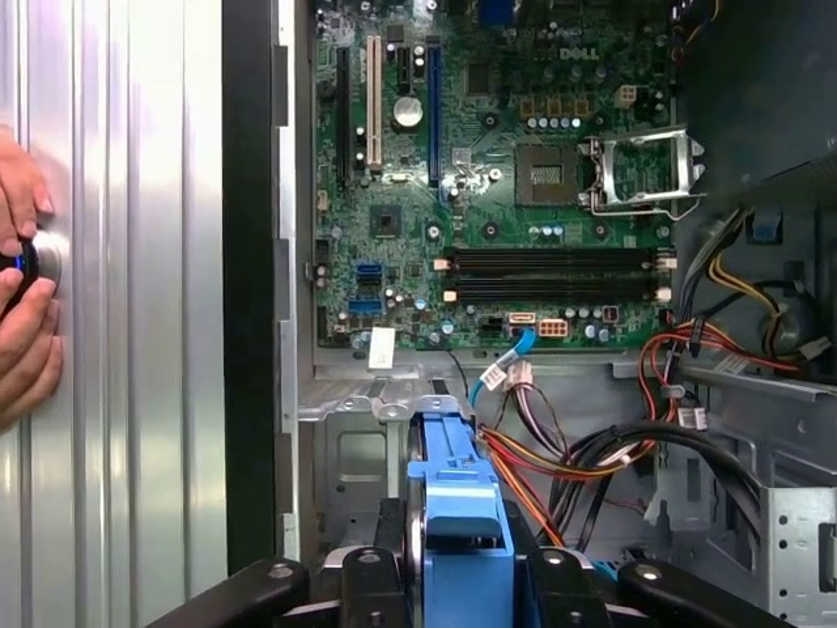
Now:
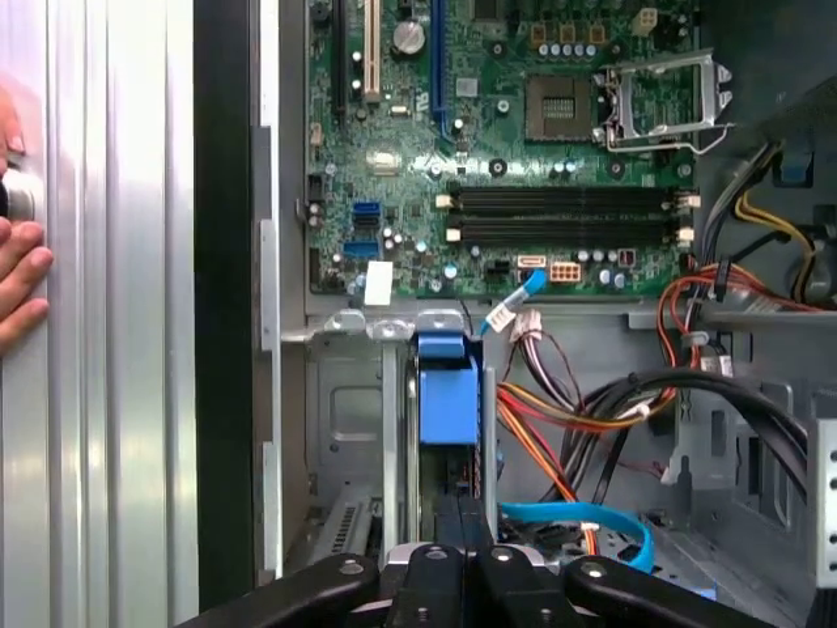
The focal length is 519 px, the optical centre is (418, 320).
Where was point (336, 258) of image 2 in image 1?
[342, 316]
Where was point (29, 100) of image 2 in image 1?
[56, 166]
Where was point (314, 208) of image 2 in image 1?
[321, 270]
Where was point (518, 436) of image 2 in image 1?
[510, 484]
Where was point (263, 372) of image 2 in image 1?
[284, 449]
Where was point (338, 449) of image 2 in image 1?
[344, 489]
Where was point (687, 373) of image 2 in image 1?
[663, 427]
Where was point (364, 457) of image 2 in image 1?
[368, 497]
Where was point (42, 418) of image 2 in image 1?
[67, 460]
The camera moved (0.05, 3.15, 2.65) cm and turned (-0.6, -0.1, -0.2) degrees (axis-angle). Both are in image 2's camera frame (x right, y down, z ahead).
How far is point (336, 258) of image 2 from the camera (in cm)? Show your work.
Match in image 1: (342, 316)
Lens distortion: small
Corrected for the turn = (342, 316) rotated by (0.6, 0.1, 0.2) degrees = (343, 310)
Parallax in y = 310 - 258 = 52 px
Pixels from centre = 310 - 320 = -10 px
Depth = (focal length * move down - pixels from centre * move ahead) / parallax = (519 * 3.15 - (-10) * 2.65) / 52 = (1634.85 - (-26.5)) / 52 = 1661.35 / 52 = 31.9 cm
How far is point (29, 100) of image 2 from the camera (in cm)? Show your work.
Match in image 1: (56, 166)
Lens distortion: small
Corrected for the turn = (56, 166) rotated by (0.6, 0.1, 0.2) degrees = (57, 159)
Parallax in y = 159 - 100 = 59 px
Pixels from centre = 159 - 320 = -161 px
Depth = (focal length * move down - pixels from centre * move ahead) / parallax = (519 * 3.15 - (-161) * 2.65) / 59 = (1634.85 - (-426.65)) / 59 = 2061.5 / 59 = 34.9 cm
